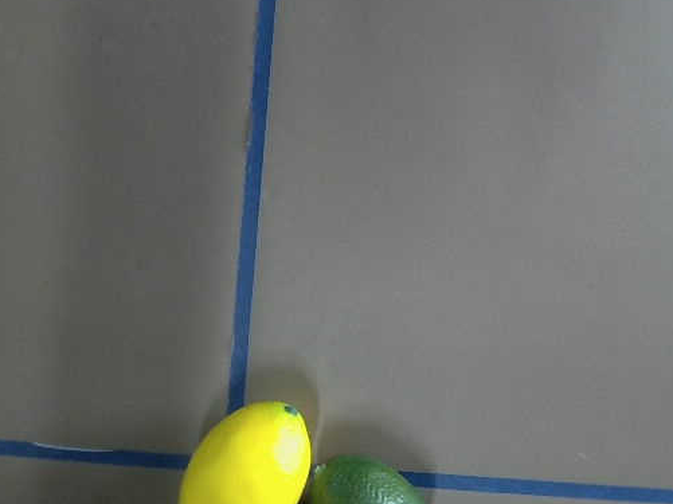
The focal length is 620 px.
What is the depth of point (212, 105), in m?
0.36
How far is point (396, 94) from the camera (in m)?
0.36
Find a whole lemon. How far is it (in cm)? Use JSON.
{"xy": [249, 464], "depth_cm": 32.7}
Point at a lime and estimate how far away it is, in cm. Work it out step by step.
Position in the image: (364, 495)
Opposite edges: (308, 486), (413, 486)
Apparent size = 413 − 308 = 105 px
Real size ≈ 6.0 cm
Depth = focal length × real size ÷ apparent size = 620 × 6.0 ÷ 105 = 35.4 cm
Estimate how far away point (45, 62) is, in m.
0.35
